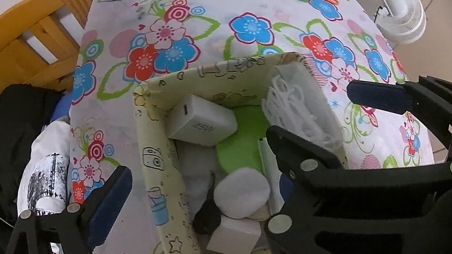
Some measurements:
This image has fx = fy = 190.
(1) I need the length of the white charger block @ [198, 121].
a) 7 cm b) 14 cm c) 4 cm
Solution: a) 7 cm
